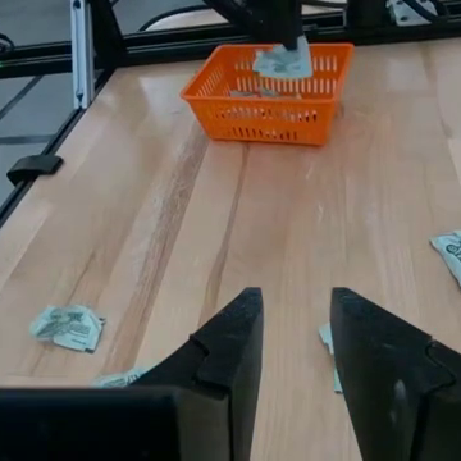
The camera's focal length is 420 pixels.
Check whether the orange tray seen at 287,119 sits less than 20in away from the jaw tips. yes
